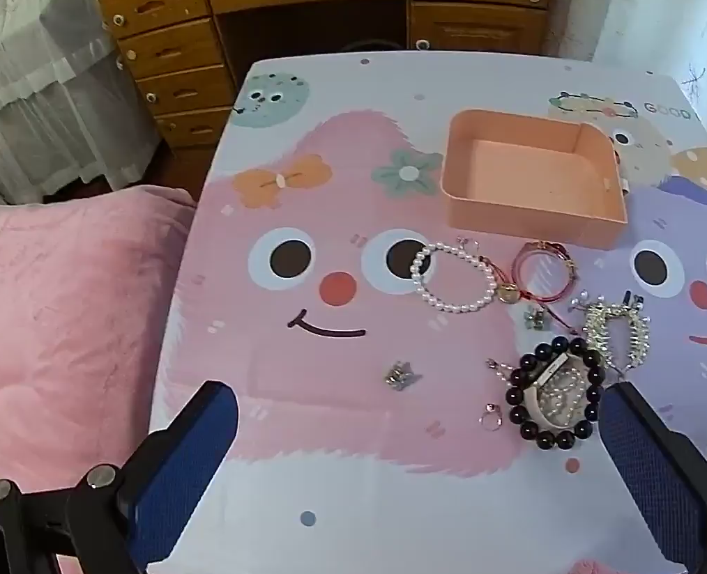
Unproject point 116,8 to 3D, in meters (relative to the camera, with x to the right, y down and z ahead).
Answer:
(-0.679, -0.727, 0.849)

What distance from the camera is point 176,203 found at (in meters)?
0.691

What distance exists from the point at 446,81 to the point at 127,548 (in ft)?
1.878

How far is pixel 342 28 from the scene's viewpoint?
1.218 meters

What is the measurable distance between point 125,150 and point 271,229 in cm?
114.5

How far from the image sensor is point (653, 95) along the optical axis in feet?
1.537

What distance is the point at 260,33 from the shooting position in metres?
1.126

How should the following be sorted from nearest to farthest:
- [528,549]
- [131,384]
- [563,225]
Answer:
[528,549] → [563,225] → [131,384]

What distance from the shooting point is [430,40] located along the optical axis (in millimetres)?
928

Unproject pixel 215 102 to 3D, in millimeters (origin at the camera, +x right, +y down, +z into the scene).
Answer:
(-434, -547, 1168)

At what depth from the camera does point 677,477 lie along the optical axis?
2.43 inches

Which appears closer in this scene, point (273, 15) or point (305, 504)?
point (305, 504)

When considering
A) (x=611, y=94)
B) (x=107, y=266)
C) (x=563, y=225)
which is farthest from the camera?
(x=107, y=266)

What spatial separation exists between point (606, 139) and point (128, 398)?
2.263 ft

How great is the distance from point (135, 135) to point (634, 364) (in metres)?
1.493

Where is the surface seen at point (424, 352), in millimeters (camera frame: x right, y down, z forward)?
(59, 56, 354)

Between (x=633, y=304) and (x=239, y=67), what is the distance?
1165 mm

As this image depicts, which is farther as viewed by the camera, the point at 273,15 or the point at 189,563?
the point at 273,15

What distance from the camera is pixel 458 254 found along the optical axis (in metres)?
0.388

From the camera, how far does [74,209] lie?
67.0cm

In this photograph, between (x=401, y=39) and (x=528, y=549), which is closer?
(x=528, y=549)

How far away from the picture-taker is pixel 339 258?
40.5 cm

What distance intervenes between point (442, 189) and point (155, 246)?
0.482 metres
